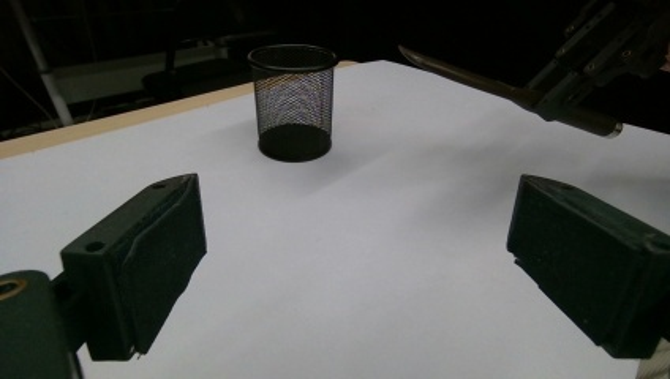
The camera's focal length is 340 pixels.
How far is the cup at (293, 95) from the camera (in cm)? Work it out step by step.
Actual size ≈ 12.6 cm
Edges: (293, 45), (293, 161)
Apparent size = 161 - 45 = 116 px
Depth = focal length · actual size / apparent size = 340 · 12.6 / 116 = 36.9 cm
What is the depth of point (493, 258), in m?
0.261
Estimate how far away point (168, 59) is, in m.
0.968
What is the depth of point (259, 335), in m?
0.203
